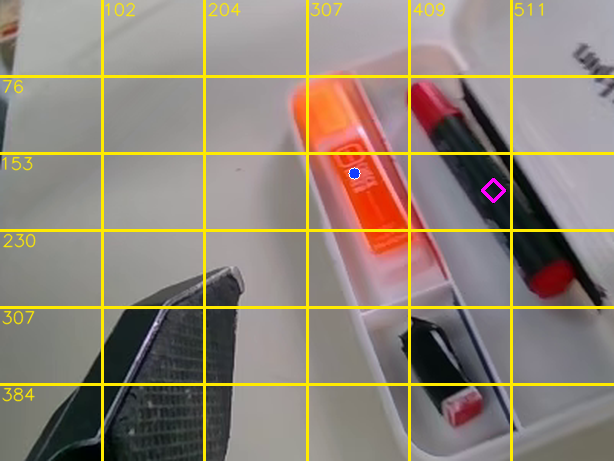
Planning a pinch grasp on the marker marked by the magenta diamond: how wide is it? approx. 1.9 cm
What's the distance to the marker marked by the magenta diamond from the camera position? approx. 23.7 cm
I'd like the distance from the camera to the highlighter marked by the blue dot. approx. 25.4 cm
